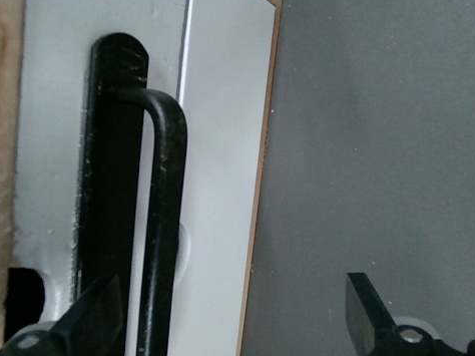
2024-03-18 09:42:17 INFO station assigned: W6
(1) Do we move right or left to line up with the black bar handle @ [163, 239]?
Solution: left
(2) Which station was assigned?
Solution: W6
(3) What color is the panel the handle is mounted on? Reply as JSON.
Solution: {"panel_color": "white or light grey"}
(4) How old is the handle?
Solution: Can't tell from the photo.
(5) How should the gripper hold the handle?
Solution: Close the fingers around the middle of the bar, then pull steadily.
